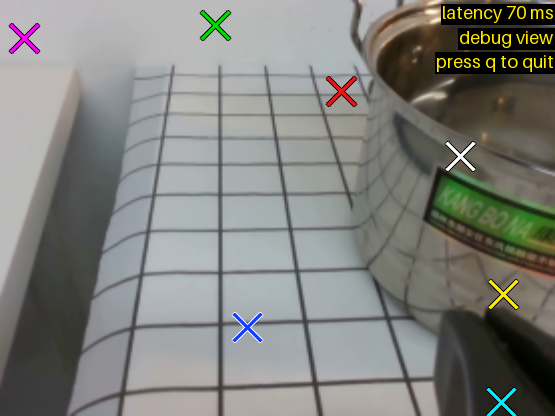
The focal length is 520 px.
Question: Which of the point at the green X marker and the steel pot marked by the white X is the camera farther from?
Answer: point at the green X marker

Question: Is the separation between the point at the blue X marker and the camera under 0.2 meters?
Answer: no

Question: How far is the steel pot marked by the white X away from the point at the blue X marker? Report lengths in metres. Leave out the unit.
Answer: 0.153

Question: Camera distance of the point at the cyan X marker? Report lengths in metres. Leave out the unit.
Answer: 0.074

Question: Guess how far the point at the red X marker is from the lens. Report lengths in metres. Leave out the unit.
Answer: 0.548

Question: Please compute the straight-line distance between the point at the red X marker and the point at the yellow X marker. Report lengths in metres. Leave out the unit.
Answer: 0.336

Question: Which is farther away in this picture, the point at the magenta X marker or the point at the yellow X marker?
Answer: point at the magenta X marker

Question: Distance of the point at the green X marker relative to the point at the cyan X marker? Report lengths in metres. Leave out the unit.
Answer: 0.534

